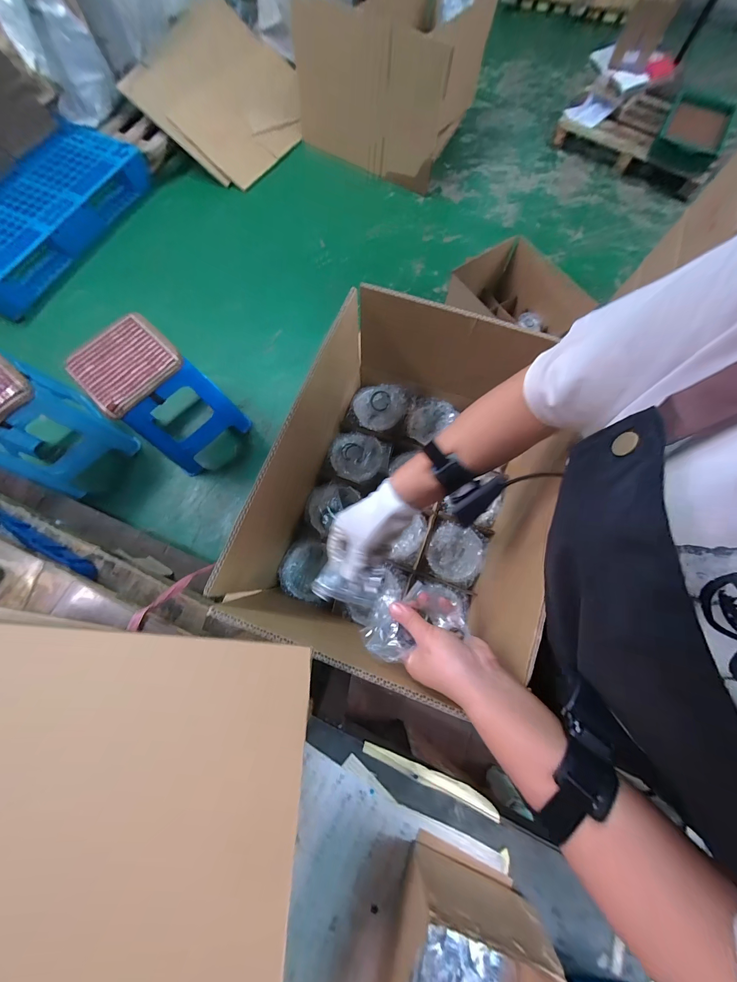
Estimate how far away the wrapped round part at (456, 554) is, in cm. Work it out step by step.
Endpoints: (470, 527), (451, 585)
Actual size ≈ 10.6 cm
Size in the image = √((470 - 451)² + (585 - 527)²) = 61 px
Focal length ≈ 310 px
Distance = focal length × actual size / size in the image = 310 × 10.6 / 61 = 53.9 cm
